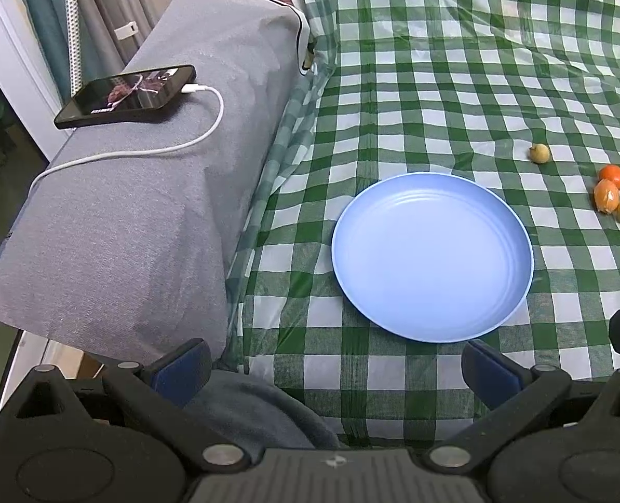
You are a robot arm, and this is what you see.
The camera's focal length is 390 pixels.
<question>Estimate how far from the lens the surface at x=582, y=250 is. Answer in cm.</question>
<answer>34cm.</answer>
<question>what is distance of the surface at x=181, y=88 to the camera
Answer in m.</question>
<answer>0.31m.</answer>
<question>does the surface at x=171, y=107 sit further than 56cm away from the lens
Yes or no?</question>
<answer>No.</answer>
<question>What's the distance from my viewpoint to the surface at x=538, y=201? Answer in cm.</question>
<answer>39cm.</answer>
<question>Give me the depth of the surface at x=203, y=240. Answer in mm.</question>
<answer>315mm.</answer>
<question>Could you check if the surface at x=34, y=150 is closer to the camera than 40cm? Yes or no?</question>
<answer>No.</answer>
